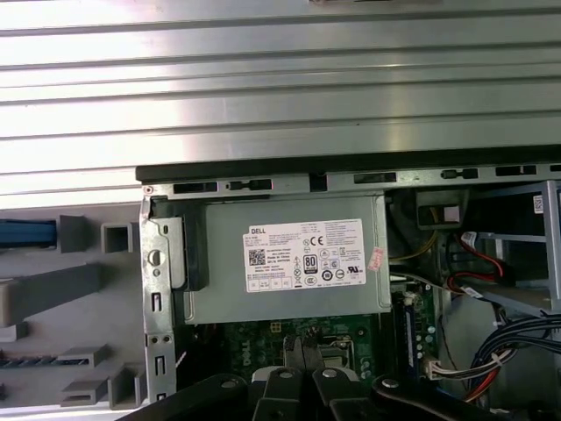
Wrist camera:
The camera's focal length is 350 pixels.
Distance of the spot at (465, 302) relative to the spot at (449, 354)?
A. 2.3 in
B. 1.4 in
A.
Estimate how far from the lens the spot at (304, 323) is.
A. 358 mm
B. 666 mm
A.
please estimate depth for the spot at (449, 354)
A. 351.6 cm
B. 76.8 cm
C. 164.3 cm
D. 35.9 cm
D.
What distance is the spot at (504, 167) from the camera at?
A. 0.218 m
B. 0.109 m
A.
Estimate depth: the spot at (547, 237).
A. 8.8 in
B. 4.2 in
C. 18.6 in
A.
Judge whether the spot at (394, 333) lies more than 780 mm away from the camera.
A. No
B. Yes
A.
